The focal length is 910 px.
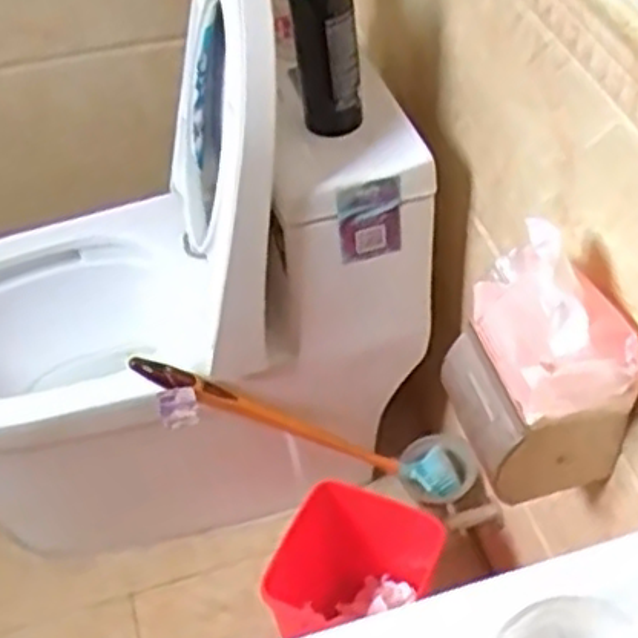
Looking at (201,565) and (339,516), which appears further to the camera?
(201,565)

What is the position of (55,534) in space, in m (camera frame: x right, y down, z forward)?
(-0.379, 0.311, 1.347)

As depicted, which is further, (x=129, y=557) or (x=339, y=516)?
(x=129, y=557)

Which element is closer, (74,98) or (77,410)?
(77,410)

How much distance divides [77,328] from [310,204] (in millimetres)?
427

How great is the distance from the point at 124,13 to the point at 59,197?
41.8 centimetres

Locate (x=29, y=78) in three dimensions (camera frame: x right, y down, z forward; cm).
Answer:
(-35.5, -29.6, 114.2)

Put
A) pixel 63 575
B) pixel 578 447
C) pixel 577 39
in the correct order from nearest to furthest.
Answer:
pixel 577 39 → pixel 578 447 → pixel 63 575

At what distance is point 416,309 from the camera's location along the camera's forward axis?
1.114 m

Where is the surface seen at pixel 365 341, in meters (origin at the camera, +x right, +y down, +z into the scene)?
(0.058, 0.027, 1.120)

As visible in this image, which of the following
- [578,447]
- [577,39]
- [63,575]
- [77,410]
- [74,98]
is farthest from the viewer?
[63,575]

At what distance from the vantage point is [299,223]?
0.962 metres

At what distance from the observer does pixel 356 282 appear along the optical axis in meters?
1.048

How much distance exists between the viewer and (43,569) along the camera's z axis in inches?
53.00

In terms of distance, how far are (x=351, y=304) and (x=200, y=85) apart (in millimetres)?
306

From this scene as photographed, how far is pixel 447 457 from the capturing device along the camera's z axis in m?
1.266

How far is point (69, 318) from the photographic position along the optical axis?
4.002 ft

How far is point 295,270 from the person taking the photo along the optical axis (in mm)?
1006

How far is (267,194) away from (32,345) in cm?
45.4

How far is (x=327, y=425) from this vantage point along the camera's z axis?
3.943ft

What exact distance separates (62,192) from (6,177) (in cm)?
8.9

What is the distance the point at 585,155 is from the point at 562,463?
0.914 ft

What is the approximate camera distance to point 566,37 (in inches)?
29.32
